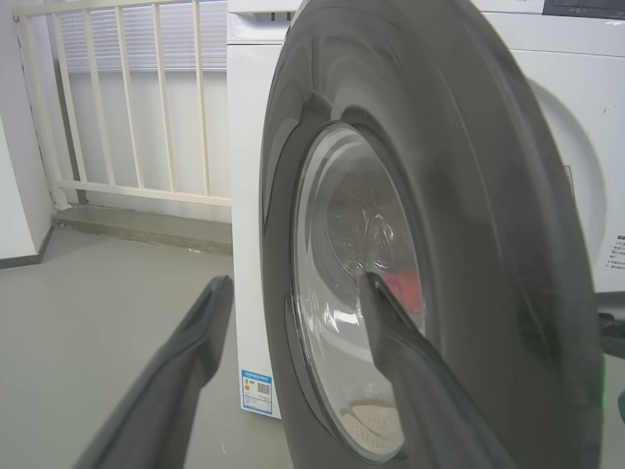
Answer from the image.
Which one is more in the foreground, the point at (128, 291) or the point at (558, 64)? The point at (558, 64).
So how far away from us is the pale railing seen at (124, 98) in this picture? Round it. 45 inches.
Taking the point at (81, 383) as the reference, how far behind it is the point at (200, 189) in depth? Round it. 22 inches.
The point at (71, 180) nearer to the lens than the point at (606, 243)? No.
What's the depth of the point at (176, 83) in this frame? Round it. 43 inches.
Not the pixel distance, the real one: how far is the pale railing seen at (124, 98) from the point at (606, 243)? Round it. 56 inches.
